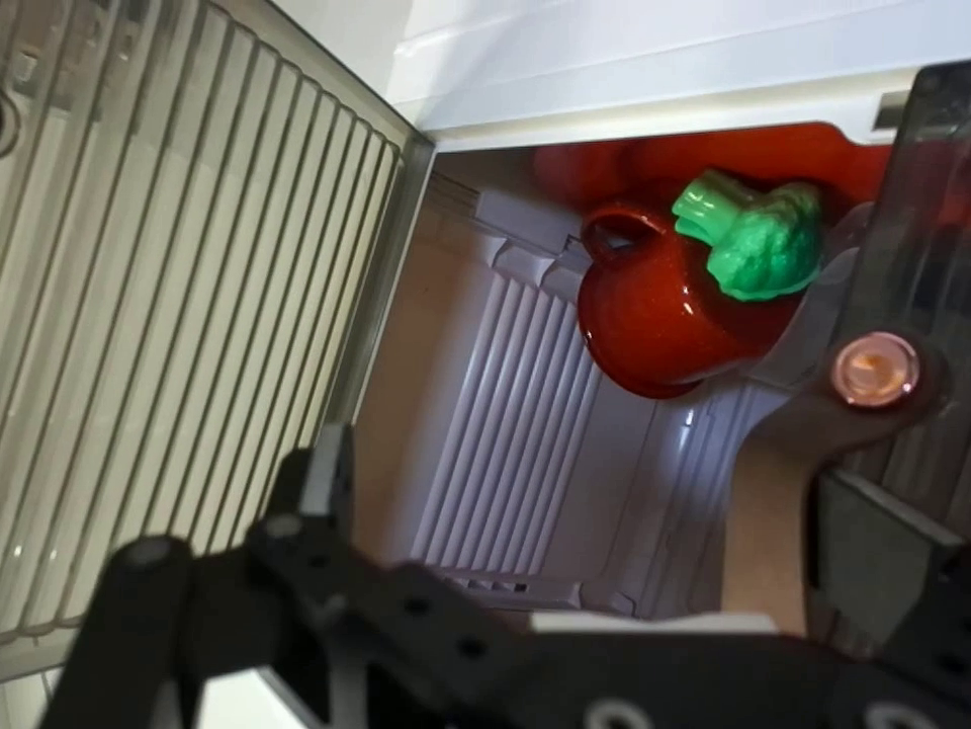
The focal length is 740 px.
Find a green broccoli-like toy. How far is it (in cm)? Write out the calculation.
Location: (757, 229)
Endpoints: (737, 297), (752, 190)
Size in the image = sqrt((752 - 737)**2 + (297 - 190)**2) = 108 px
True size ~ 4.7 cm
Distance = focal length * true size / size in the image = 740 * 4.7 / 108 = 32.2 cm
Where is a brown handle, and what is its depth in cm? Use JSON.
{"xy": [617, 211], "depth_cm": 36.9}
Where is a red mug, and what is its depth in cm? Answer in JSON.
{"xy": [671, 330], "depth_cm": 37.3}
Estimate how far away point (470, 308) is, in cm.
41.2
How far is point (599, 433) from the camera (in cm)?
49.2
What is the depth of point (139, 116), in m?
0.204
